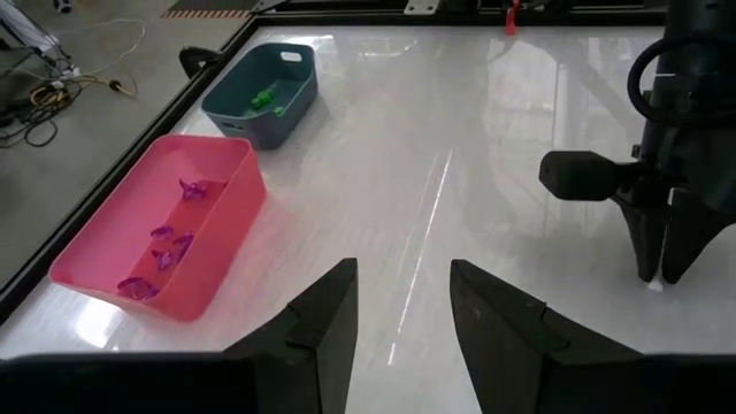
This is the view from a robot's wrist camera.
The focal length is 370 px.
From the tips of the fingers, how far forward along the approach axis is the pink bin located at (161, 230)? 275 millimeters
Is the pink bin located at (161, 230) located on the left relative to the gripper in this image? yes
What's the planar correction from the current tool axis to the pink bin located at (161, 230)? 240 millimeters to the left; 103 millimeters down
